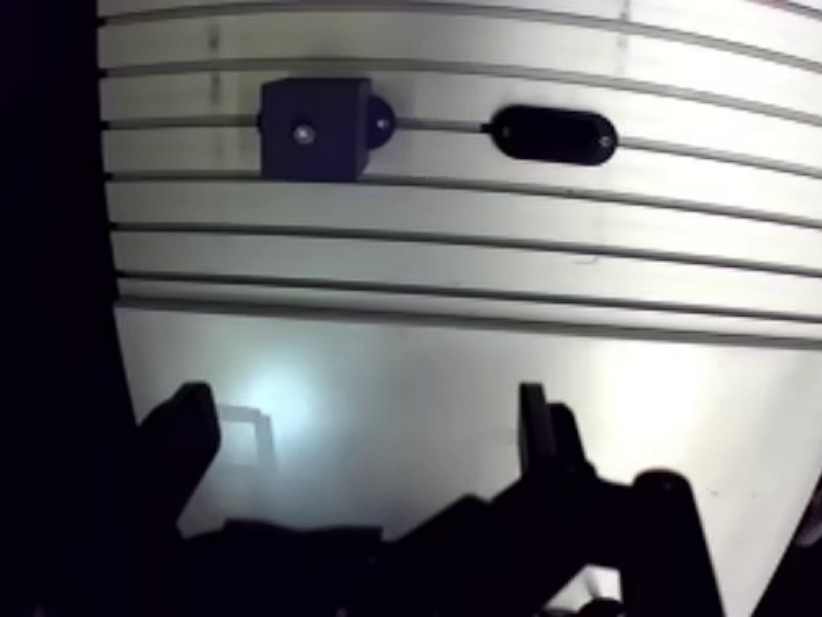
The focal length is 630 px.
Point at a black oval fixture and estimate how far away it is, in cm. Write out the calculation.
Pixel: (542, 133)
Opposite edges: (484, 128), (615, 141)
Span in the image = √((615 − 484)² + (141 − 128)²) = 132 px
True span ≈ 10.9 cm
Distance from the camera = focal length × true span / span in the image = 630 × 10.9 / 132 = 52.0 cm
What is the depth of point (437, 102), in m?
0.497
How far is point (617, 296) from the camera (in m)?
0.574
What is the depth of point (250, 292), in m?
0.568
